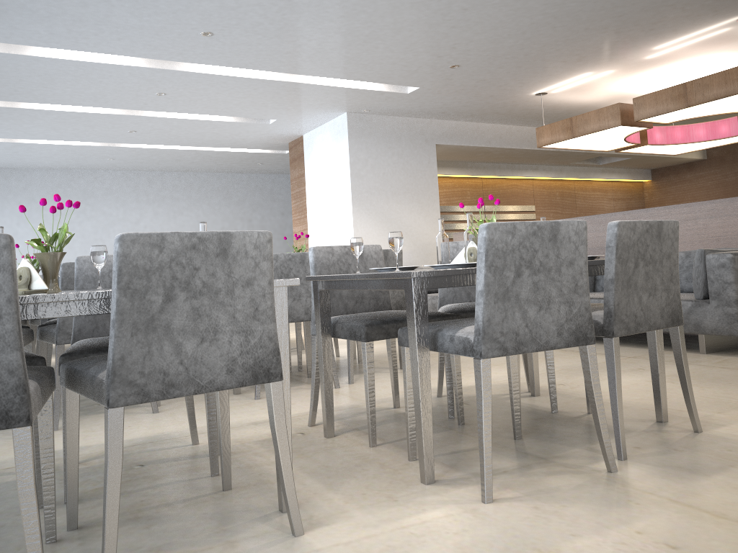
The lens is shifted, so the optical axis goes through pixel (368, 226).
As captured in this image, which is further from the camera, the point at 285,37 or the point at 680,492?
the point at 285,37

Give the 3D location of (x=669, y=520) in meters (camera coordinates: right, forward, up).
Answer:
(0.73, 1.54, -0.71)

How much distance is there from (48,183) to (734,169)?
36.2 ft

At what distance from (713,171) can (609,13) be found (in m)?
7.12

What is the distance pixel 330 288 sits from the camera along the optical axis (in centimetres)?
244

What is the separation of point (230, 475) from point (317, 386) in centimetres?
77

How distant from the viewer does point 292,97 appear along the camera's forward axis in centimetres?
674

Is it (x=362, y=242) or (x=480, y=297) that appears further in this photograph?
(x=362, y=242)

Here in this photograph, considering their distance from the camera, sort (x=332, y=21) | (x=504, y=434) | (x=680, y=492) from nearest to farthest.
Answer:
(x=680, y=492)
(x=504, y=434)
(x=332, y=21)

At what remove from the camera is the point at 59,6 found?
423 cm

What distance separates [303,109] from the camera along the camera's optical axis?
285 inches

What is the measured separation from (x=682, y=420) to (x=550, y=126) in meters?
4.97

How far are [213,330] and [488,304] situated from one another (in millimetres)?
753

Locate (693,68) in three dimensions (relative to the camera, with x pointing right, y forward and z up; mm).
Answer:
(3329, 6532, 1618)

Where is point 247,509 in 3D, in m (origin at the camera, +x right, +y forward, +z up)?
(-0.34, 1.78, -0.79)

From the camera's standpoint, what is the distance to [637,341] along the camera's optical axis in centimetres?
469

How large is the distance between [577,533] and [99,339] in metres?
1.59

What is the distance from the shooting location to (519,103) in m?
7.55

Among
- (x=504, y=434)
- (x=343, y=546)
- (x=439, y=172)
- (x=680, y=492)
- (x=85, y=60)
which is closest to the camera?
(x=343, y=546)

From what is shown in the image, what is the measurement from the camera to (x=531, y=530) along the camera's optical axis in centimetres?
153

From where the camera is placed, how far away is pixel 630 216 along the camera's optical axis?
17.4 ft

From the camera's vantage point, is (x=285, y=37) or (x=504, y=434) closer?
(x=504, y=434)

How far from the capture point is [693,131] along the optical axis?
746 cm
